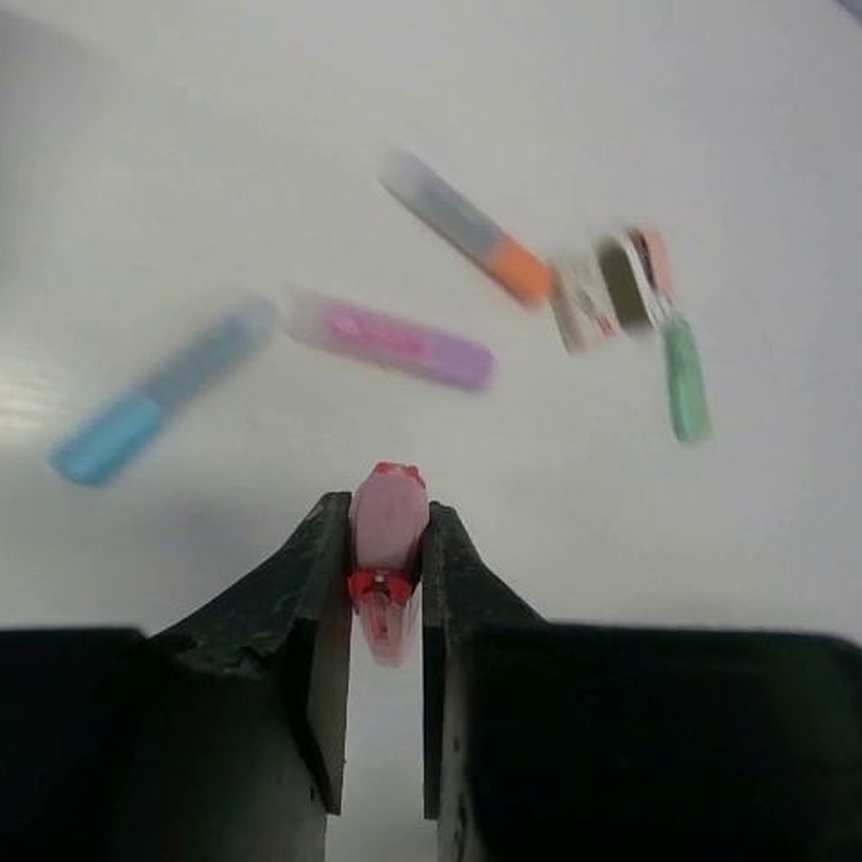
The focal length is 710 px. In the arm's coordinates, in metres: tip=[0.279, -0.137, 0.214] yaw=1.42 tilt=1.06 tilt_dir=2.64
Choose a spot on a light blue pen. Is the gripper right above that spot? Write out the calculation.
Light blue pen: at (101, 448)
Going straight down, the gripper lands at: (171, 501)
Offset right in the image: about -0.033 m
Offset up in the image: about 0.022 m
Image right, in the arm's axes = (cos(yaw), sin(yaw)) = (cos(1.42), sin(1.42)) = (0.150, 0.989)
Image up, in the arm's axes = (-sin(yaw), cos(yaw)) = (-0.989, 0.150)
Move = offset right * image right + offset up * image up = -0.033 * (0.150, 0.989) + 0.022 * (-0.989, 0.150) = (-0.027, -0.029) m
Goal = tip + move = (0.279, -0.137) + (-0.027, -0.029) = (0.252, -0.166) m
Length of the move = sqrt((-0.027)^2 + (-0.029)^2) = 0.040 m
Lined up (within 0.02 m)? 0.040 >= 0.02, so no
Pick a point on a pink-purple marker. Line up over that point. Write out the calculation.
Pink-purple marker: at (320, 322)
Going straight down, the gripper lands at: (171, 501)
Offset right in the image: about 0.065 m
Offset up in the image: about 0.088 m
Image right, in the arm's axes = (cos(yaw), sin(yaw)) = (cos(1.42), sin(1.42)) = (0.150, 0.989)
Image up, in the arm's axes = (-sin(yaw), cos(yaw)) = (-0.989, 0.150)
Move = offset right * image right + offset up * image up = 0.065 * (0.150, 0.989) + 0.088 * (-0.989, 0.150) = (-0.077, 0.077) m
Goal = tip + move = (0.279, -0.137) + (-0.077, 0.077) = (0.202, -0.060) m
Length of the move = sqrt((-0.077)^2 + 0.077^2) = 0.109 m
Lined up to begin with (within 0.02 m)? 0.109 >= 0.02, so no
